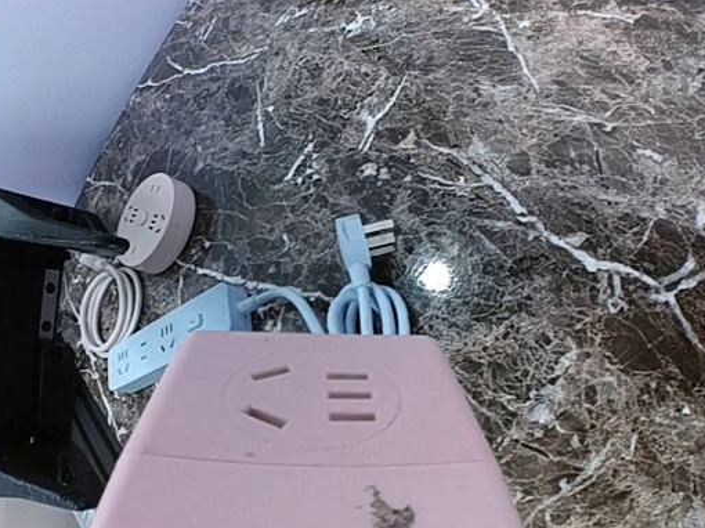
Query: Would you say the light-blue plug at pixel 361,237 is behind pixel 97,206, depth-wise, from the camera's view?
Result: no
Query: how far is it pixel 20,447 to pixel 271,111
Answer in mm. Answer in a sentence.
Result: I'd say 349 mm.
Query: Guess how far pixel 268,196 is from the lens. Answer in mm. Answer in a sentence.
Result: It's about 388 mm away.
